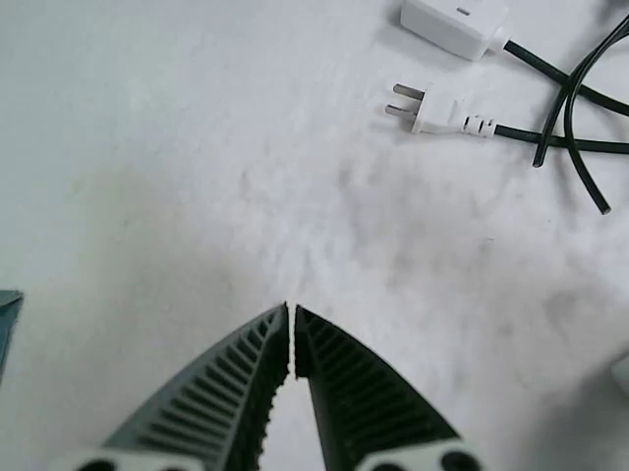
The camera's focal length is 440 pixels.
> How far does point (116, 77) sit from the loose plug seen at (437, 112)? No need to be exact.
About 182 mm
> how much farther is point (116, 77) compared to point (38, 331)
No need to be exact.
About 47 mm
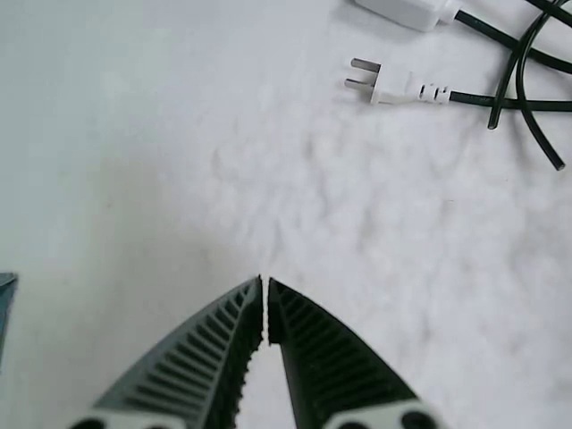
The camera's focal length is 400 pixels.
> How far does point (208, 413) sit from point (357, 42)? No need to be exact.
About 206 mm
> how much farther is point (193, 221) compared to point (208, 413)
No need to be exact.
About 131 mm
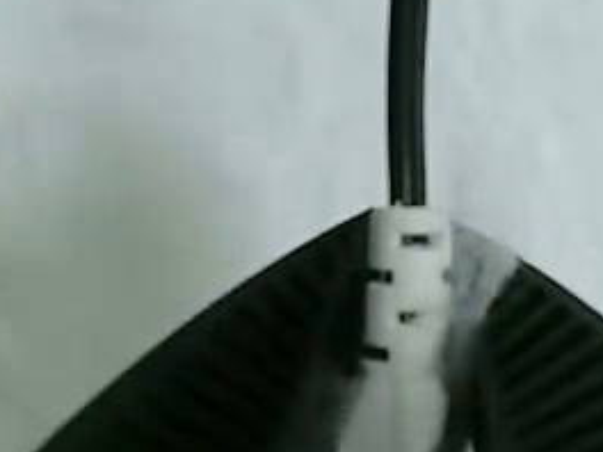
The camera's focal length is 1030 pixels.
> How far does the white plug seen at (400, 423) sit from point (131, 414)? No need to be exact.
About 31 mm
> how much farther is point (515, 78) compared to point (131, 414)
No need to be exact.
About 89 mm
